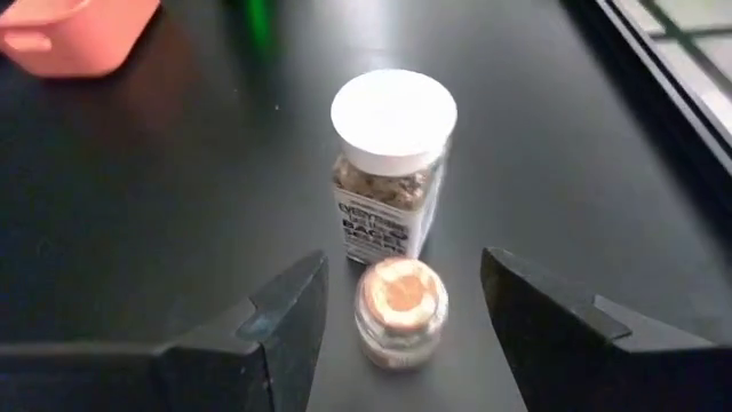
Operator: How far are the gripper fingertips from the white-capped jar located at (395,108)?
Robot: 6.7 cm.
